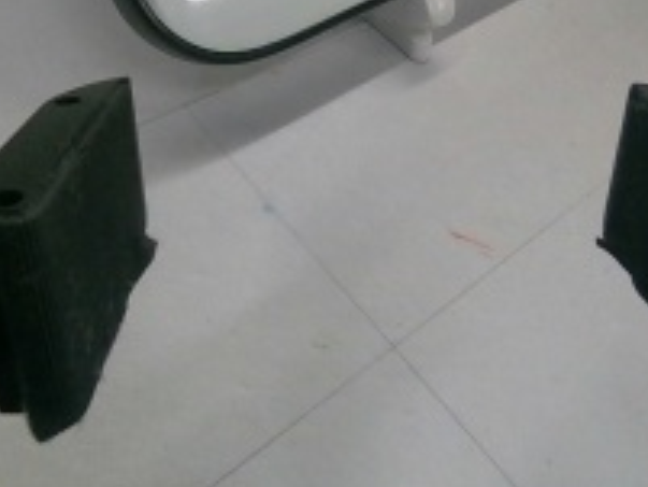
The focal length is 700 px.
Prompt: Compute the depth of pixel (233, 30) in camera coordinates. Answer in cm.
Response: Around 17.7 centimeters

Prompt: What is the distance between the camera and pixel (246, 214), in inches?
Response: Around 7.4 inches

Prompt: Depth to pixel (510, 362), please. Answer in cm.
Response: Around 17.9 centimeters

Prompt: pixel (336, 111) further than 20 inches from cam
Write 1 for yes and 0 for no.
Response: 0

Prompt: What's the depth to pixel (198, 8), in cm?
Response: Around 17.0 centimeters

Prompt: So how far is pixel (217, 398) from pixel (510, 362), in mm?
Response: Around 74 millimeters

